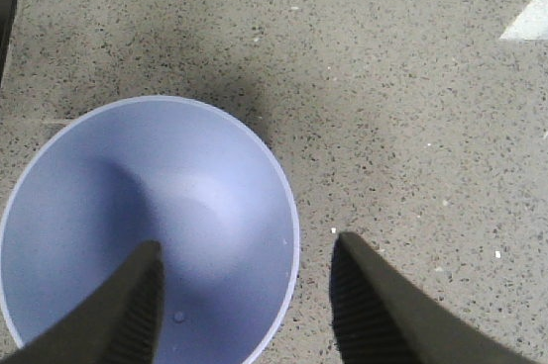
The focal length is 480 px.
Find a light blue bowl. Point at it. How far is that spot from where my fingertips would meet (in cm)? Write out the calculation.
Where the fingertips would meet: at (252, 272), depth ≈ 11.7 cm
Light blue bowl: at (167, 170), depth ≈ 29.7 cm
Forward = object depth − fingertip depth = 29.7 − 11.7 = 18.0 cm
Right of the fingertips ≈ -5.1 cm
Down from the fingertips ≈ -1.4 cm
Straight-line distance = √(forward² + right² + down²) = √(18.0² + (-5.1)² + (-1.4)²) = 18.8 cm
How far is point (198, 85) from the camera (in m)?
0.334
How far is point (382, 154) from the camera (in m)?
0.313
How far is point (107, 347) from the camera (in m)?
0.074
